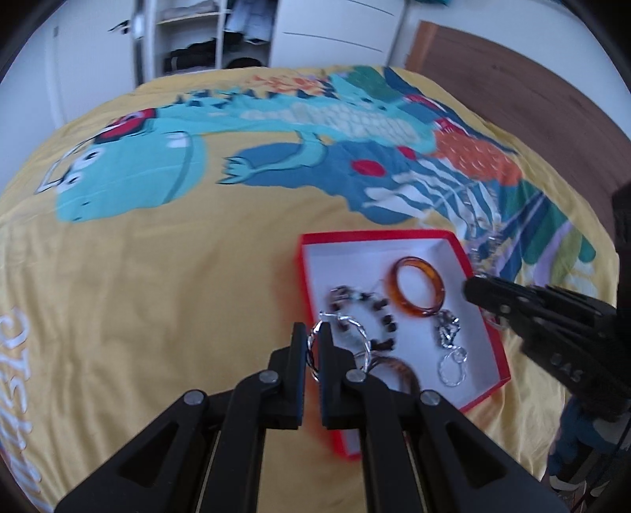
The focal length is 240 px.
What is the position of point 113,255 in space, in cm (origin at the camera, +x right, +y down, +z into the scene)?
(-23.5, -1.2, 21.5)

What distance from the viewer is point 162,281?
214mm

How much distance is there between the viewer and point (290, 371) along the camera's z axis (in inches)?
3.24

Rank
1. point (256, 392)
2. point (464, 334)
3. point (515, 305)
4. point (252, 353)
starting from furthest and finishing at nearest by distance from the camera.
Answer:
point (464, 334)
point (252, 353)
point (515, 305)
point (256, 392)

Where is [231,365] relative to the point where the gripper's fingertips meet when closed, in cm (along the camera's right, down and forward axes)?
(-6.9, 5.1, 5.7)

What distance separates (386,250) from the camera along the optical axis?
0.911 ft

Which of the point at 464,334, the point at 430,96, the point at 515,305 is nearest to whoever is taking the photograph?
the point at 515,305

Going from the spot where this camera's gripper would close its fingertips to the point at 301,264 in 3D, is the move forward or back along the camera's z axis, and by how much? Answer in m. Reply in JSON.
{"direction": "forward", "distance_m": 0.095}

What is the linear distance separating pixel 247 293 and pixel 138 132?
477 millimetres

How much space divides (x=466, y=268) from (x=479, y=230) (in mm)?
145

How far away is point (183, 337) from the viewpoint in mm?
191

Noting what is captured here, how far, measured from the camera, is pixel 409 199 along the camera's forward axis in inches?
13.19

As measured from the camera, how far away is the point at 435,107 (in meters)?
0.578

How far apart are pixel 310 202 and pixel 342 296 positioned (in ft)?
0.441

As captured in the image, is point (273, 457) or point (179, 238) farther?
point (179, 238)

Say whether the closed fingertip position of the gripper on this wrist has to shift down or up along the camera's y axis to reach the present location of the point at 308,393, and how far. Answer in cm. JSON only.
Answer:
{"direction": "down", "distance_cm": 7.3}

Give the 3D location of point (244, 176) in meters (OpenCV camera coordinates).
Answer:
(-0.097, -0.127, 0.319)

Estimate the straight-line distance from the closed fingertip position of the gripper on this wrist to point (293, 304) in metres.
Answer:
0.099

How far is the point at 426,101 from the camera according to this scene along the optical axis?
0.596 metres

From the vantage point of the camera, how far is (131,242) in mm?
229

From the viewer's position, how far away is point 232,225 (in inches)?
10.50

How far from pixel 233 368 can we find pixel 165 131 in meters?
0.478

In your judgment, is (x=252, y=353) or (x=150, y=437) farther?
(x=252, y=353)

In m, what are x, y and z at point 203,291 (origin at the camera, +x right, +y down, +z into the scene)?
(-0.106, 0.024, 0.219)

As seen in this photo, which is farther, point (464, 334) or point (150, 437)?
point (464, 334)

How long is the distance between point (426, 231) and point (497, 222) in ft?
0.806

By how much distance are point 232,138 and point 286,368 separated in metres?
0.419
